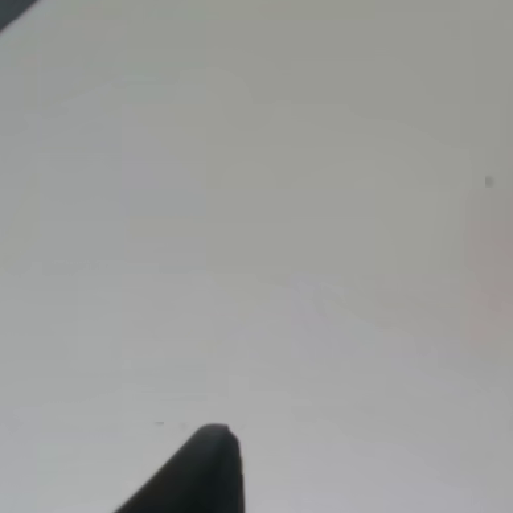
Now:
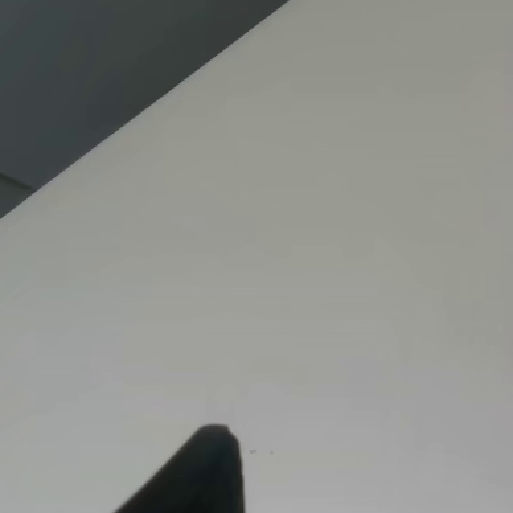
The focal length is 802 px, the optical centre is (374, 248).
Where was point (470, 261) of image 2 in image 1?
[427, 201]
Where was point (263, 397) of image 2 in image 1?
[182, 368]
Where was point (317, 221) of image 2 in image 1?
[242, 154]
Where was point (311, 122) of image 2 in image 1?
[230, 28]
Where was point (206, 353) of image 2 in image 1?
[112, 317]
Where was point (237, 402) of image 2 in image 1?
[151, 375]
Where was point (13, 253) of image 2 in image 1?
out of view
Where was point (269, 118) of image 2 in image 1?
[178, 24]
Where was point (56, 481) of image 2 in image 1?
out of view
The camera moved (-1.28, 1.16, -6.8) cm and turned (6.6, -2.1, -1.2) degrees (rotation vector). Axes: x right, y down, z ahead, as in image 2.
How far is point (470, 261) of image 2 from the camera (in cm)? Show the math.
In image 1: (427, 201)
Lens distortion: small
With the camera's turn undone = (427, 201) rotated by (-6.6, 2.1, 1.2) degrees = (457, 295)
Shift in y = 295 - 261 = 34 px
Pixels from centre = 295 - 248 = 47 px
Depth = (focal length × move down - pixels from centre × move ahead) / shift = (802 × 1.16 - 47 × (-6.8)) / 34 = (930.32 - (-319.6)) / 34 = 1249.92 / 34 = 36.8 cm
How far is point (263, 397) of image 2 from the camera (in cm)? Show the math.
In image 1: (182, 368)
Lens distortion: small
With the camera's turn undone = (182, 368) rotated by (-6.6, 2.1, 1.2) degrees = (205, 459)
Shift in y = 459 - 397 = 62 px
Pixels from centre = 459 - 248 = 211 px
Depth = (focal length × move down - pixels from centre × move ahead) / shift = (802 × 1.16 - 211 × (-6.8)) / 62 = (930.32 - (-1434.8)) / 62 = 2365.12 / 62 = 38.1 cm
